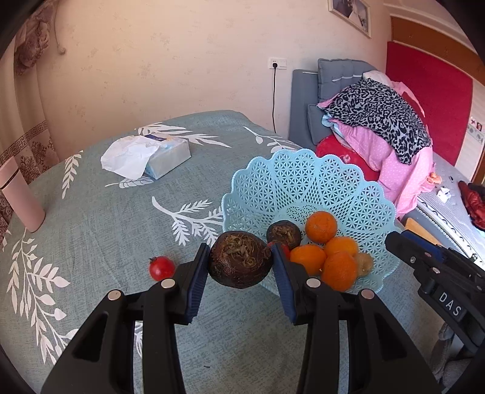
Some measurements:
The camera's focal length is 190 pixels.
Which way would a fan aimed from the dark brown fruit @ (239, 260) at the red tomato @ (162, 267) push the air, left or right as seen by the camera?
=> left
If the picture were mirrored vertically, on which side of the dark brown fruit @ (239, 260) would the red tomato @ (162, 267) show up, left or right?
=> left
